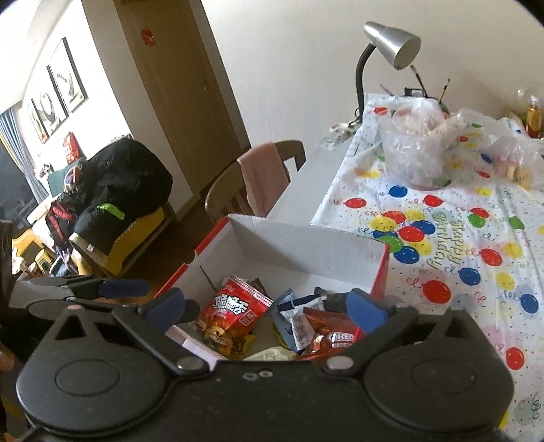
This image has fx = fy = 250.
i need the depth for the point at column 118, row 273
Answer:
152.9 cm
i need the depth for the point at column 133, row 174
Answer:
152.2 cm
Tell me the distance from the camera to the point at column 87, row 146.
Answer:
193.4 cm
